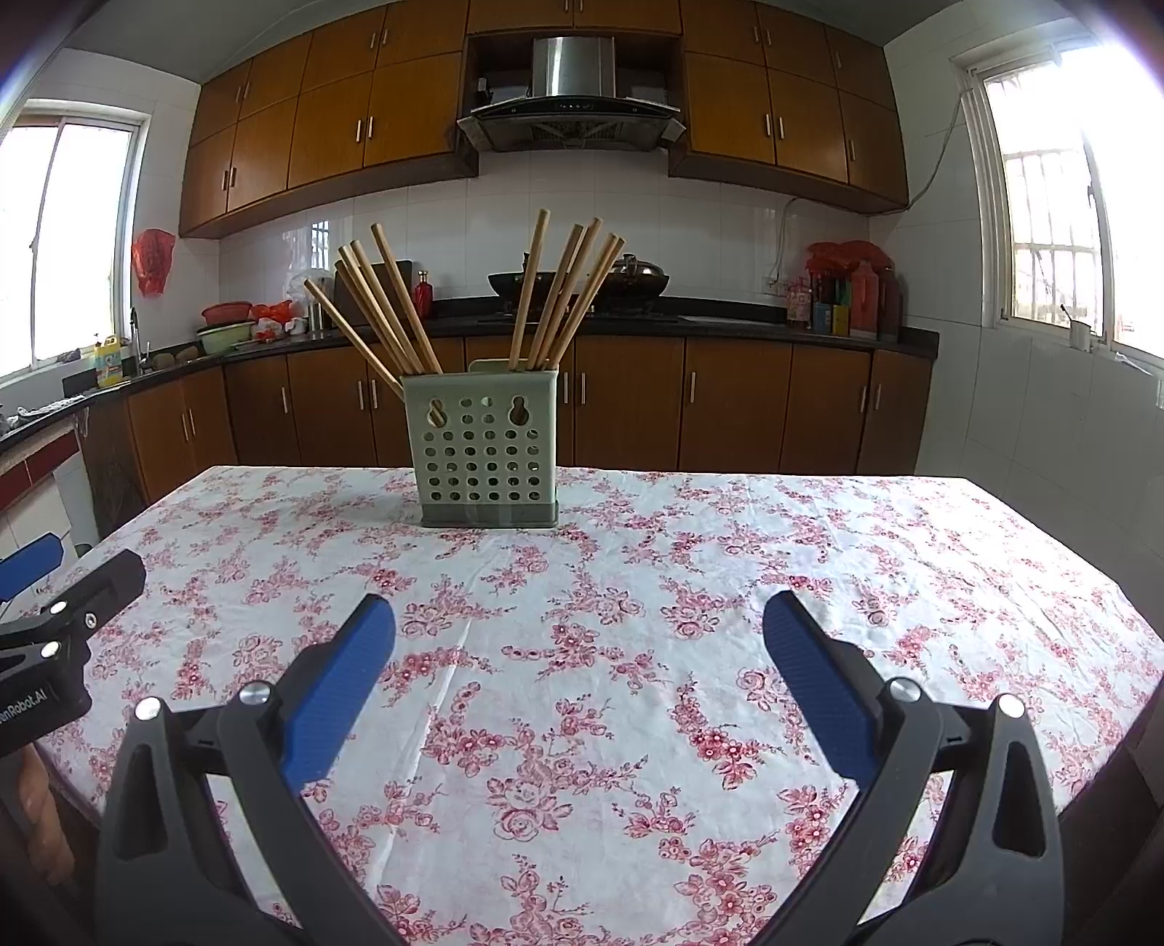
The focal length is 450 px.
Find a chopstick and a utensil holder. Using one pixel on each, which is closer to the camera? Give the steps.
Chopstick: pixel (519, 336), depth ≈ 32.7 cm
Utensil holder: pixel (482, 468), depth ≈ 38.2 cm
Comparison: 32.7 < 38.2
Answer: chopstick
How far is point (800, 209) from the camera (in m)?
1.75
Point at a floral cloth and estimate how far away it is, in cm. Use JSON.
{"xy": [580, 750], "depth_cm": 19.0}
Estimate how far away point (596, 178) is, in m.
1.73
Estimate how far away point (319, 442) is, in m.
1.57
